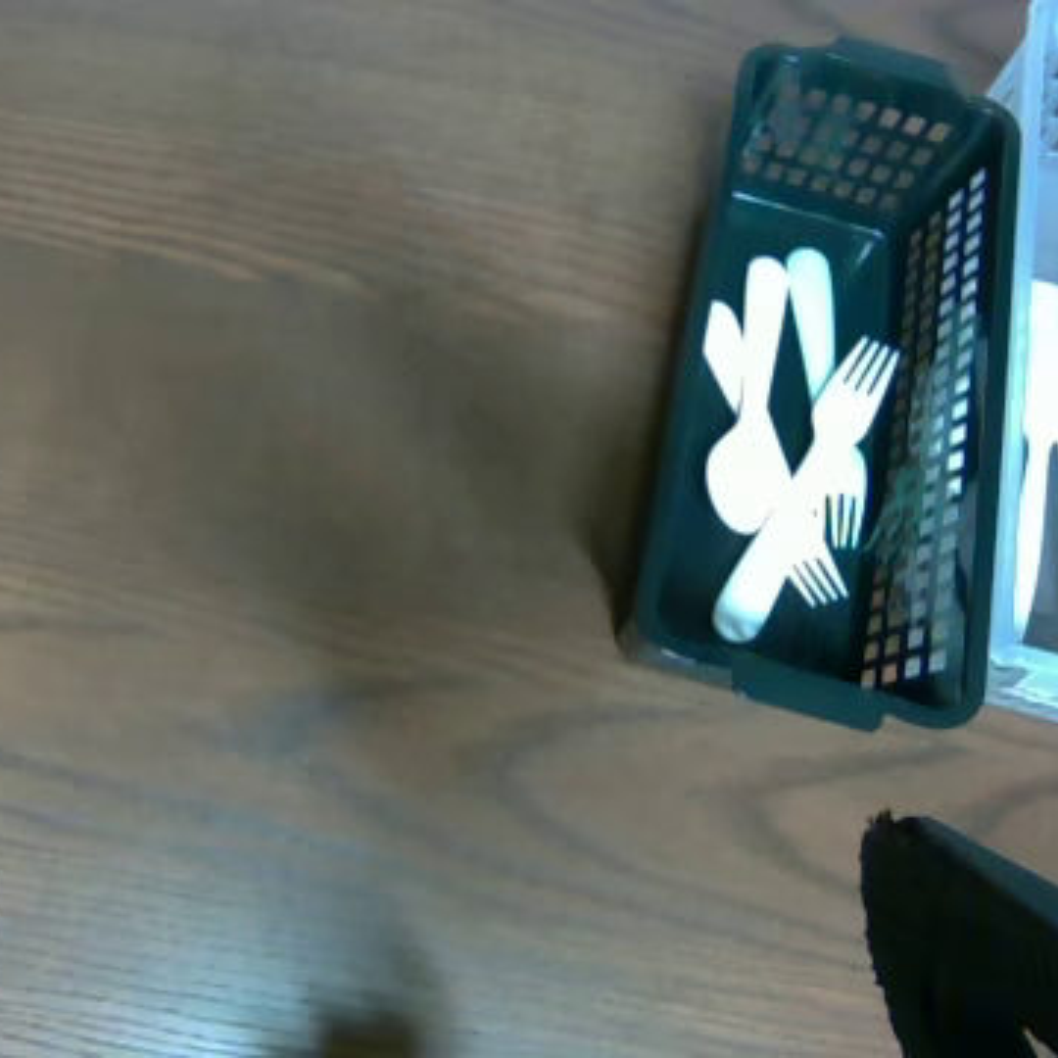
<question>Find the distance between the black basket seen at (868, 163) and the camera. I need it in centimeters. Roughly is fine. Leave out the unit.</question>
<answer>46</answer>
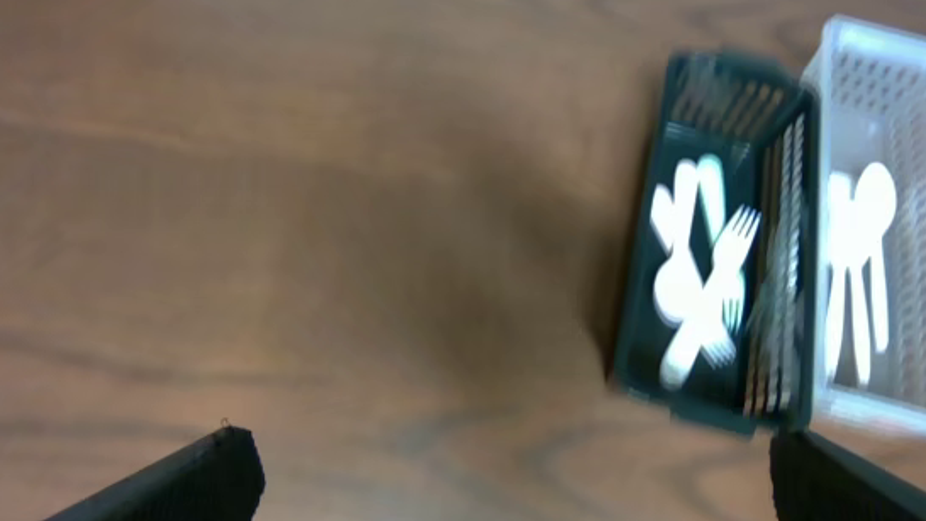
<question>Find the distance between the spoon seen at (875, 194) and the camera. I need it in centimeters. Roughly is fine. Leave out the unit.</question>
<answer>49</answer>
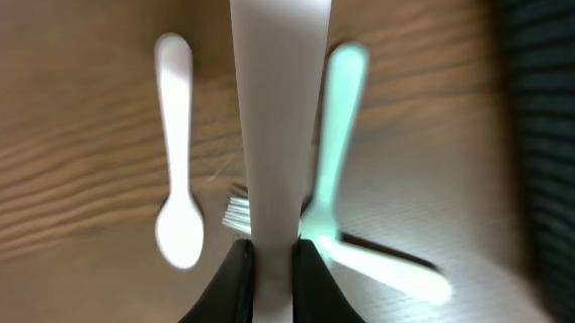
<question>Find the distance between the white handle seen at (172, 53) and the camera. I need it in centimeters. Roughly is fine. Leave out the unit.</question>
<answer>22</answer>
